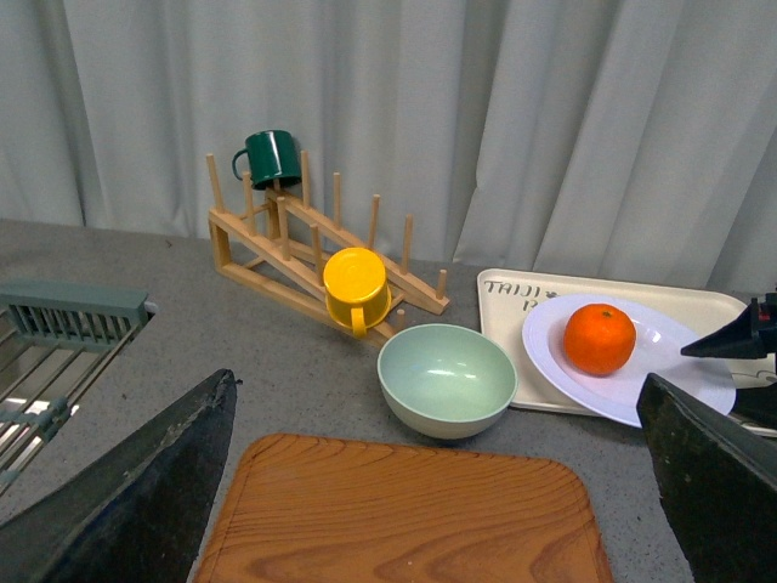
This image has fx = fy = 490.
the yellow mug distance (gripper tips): 0.419 m.
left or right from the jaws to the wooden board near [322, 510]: Left.
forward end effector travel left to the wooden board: 0.173 m.
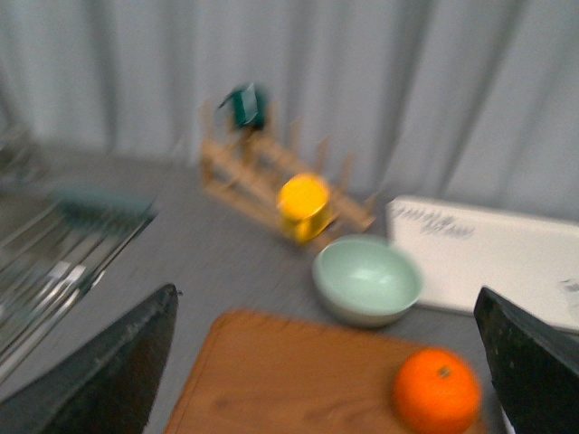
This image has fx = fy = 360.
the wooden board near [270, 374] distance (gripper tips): 0.321 m.
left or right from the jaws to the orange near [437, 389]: Right.
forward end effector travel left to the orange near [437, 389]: 0.125 m.
